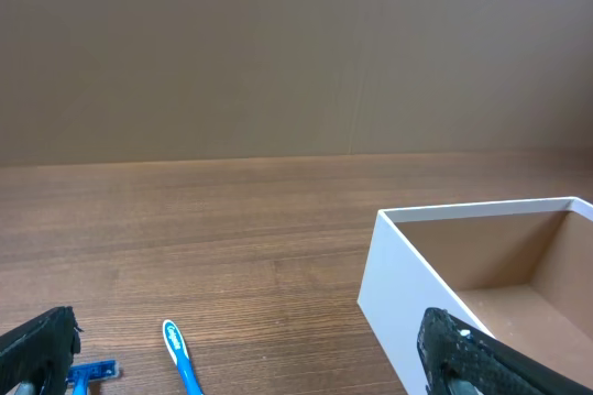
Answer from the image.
Which way across the photo must the blue toothbrush @ column 174, row 340 be dragged so that it reaches the box @ column 494, row 262? Answer right or left.
Right.
The box @ column 494, row 262 remains still. In the picture, must the blue toothbrush @ column 174, row 340 travel down or up to get to it?
Up.
